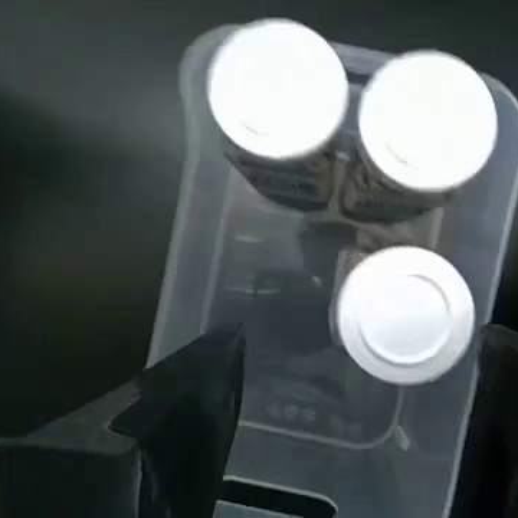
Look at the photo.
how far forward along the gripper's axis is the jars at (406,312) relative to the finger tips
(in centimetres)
Approximately 3.7 cm.
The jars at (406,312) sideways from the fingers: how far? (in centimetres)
1.6 cm right.
